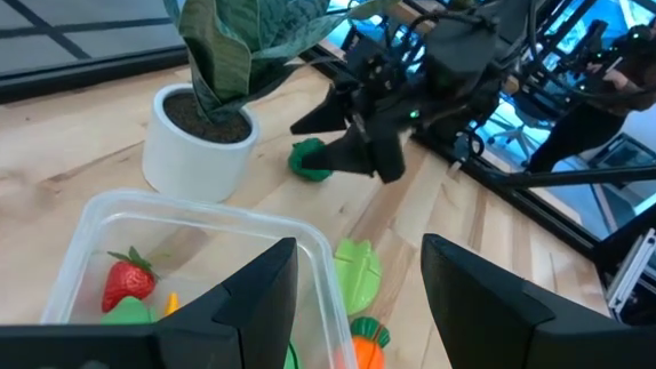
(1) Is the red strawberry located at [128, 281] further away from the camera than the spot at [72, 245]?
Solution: yep
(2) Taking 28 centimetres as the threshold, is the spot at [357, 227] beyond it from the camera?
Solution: yep
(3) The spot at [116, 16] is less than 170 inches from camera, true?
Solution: yep
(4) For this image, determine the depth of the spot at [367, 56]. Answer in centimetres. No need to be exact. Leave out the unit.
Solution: 38
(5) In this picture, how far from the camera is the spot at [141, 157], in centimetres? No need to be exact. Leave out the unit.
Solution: 36
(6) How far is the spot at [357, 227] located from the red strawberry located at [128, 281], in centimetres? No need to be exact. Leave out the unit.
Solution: 26
